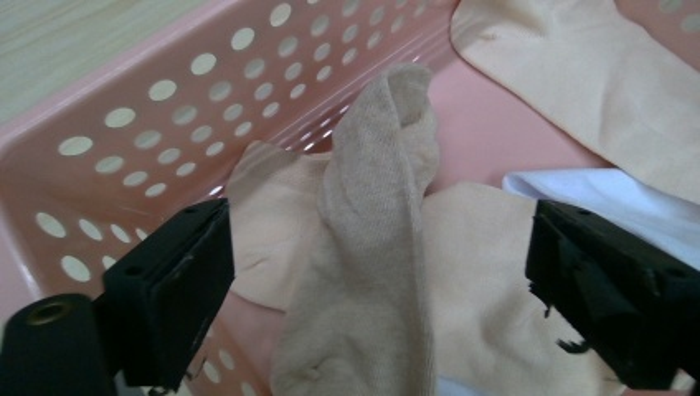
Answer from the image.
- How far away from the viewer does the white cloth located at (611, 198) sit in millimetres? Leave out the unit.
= 165
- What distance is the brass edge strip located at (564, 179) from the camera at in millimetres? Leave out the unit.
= Not in the image.
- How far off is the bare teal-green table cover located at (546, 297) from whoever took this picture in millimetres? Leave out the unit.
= No bare teal-green table cover visible.
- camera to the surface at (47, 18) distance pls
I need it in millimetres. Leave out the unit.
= 191
